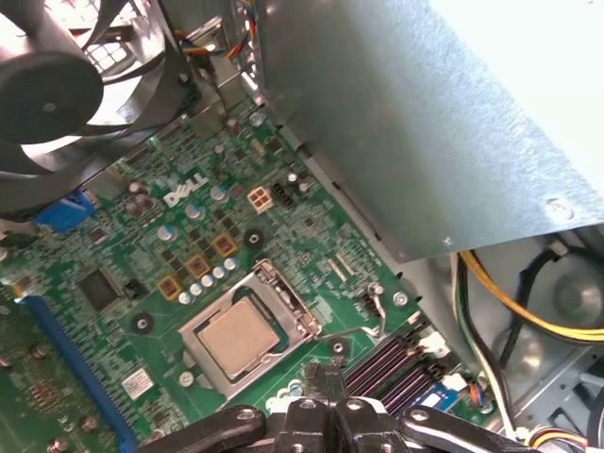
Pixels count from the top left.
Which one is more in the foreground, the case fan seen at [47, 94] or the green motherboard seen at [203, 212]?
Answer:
The case fan
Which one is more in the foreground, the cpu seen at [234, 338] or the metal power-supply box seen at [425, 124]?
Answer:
The metal power-supply box
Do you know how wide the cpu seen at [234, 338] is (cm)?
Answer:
3.3cm
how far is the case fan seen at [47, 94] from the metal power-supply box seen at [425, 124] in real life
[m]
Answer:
0.114m
